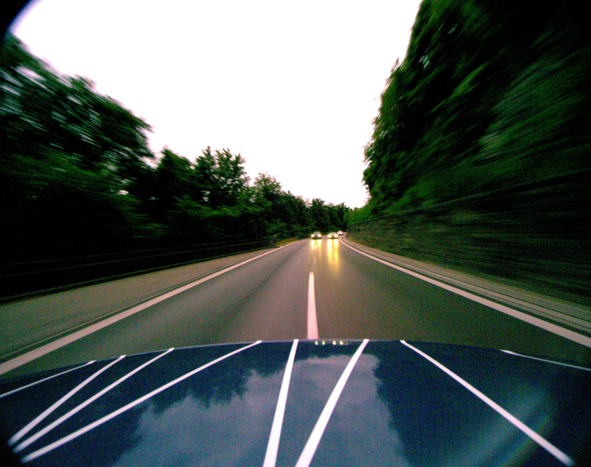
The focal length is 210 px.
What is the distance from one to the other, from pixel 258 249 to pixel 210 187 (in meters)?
17.3

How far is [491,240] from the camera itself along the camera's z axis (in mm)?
5721

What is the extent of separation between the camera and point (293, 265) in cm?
1092

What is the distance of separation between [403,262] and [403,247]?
1.14 metres

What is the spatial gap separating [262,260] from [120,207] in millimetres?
9635

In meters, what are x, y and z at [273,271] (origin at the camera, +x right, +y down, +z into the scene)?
(-1.01, 1.57, 9.18)

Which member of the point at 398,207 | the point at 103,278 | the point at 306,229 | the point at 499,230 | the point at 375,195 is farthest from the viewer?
the point at 306,229

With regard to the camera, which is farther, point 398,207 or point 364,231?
point 364,231

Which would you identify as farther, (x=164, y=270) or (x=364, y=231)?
(x=364, y=231)

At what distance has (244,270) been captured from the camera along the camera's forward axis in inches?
377

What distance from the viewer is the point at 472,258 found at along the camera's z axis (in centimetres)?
647

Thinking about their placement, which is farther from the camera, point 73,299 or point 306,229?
point 306,229

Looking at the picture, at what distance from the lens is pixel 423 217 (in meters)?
9.29

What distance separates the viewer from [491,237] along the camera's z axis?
5768 mm

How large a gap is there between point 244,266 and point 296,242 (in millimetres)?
22271

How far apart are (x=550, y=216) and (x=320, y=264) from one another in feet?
26.2

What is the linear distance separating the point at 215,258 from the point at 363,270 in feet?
40.3

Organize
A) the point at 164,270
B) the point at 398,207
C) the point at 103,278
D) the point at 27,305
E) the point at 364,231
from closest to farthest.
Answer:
the point at 27,305 → the point at 103,278 → the point at 164,270 → the point at 398,207 → the point at 364,231

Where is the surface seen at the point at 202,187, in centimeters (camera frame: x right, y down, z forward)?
(-1520, -777, 3343)

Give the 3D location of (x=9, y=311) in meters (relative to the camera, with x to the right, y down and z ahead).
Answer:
(-8.72, 2.29, 6.31)

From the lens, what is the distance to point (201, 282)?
738 cm

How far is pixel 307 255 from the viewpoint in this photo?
15283mm

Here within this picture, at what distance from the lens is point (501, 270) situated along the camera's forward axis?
5.42 meters
